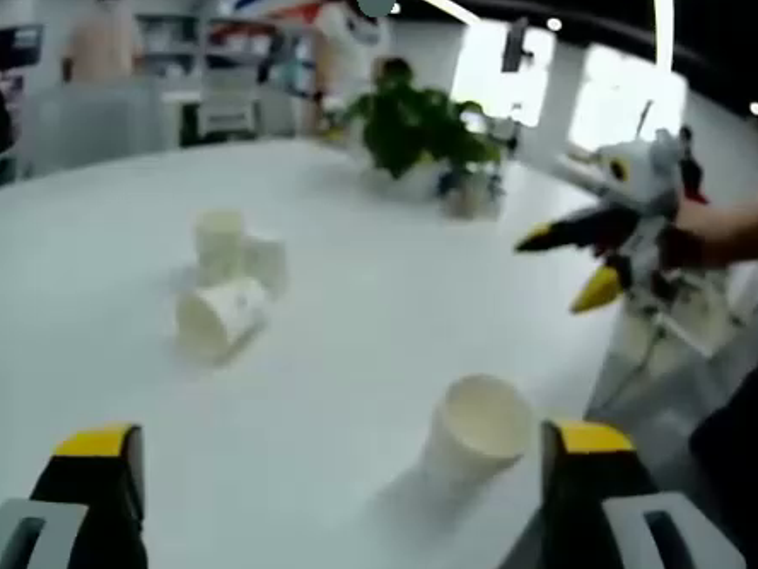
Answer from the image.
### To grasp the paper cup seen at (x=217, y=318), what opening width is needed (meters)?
0.062 meters

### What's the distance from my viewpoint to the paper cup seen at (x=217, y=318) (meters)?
0.335 meters

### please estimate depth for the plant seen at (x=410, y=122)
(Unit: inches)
27.7 inches

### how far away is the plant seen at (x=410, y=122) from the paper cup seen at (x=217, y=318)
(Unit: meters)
0.582 meters

